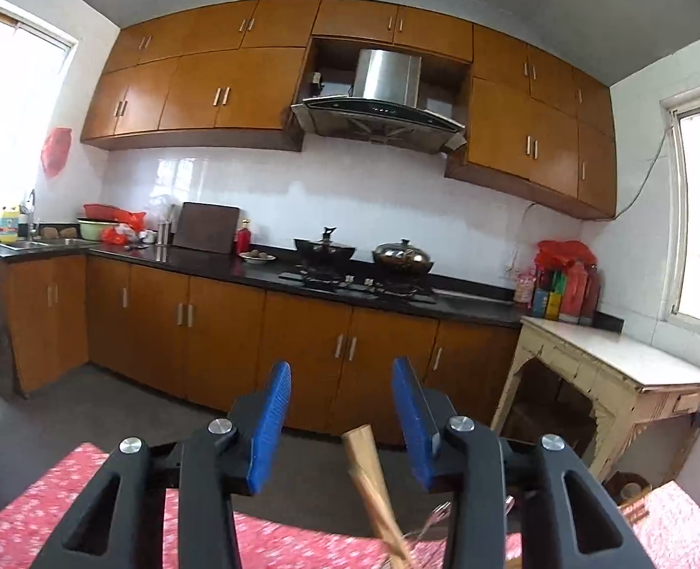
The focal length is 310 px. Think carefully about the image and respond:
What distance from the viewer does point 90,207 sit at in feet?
4.702

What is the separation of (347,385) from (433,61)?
1723mm

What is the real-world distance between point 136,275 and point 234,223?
0.658 m

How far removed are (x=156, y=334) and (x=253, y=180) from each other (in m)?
1.036

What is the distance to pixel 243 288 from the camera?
1243 millimetres

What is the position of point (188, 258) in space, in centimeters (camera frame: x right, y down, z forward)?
(-81.7, -13.2, 142.1)

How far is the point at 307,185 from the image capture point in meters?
1.724

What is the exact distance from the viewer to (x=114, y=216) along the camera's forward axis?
1544mm

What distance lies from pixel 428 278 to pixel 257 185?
3.764 feet

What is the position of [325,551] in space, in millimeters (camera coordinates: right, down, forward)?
(-27, 314, 266)

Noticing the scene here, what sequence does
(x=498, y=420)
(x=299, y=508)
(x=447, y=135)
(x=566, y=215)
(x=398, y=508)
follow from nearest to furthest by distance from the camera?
(x=299, y=508) < (x=398, y=508) < (x=498, y=420) < (x=447, y=135) < (x=566, y=215)

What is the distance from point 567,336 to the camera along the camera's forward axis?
0.926 m

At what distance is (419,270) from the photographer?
4.759 ft

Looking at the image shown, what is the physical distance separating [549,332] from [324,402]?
0.982 m

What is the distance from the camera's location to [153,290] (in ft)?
4.107

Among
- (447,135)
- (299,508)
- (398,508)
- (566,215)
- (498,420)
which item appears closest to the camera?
(299,508)

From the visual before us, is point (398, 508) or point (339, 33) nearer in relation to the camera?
point (398, 508)

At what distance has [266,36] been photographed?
125.7cm

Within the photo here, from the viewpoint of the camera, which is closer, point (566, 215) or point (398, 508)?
point (398, 508)

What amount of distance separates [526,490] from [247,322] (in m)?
1.298

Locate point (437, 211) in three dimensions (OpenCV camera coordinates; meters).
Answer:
(0.511, -0.425, 1.729)

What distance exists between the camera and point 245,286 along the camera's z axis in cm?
124.1

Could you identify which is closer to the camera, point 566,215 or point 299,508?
point 299,508
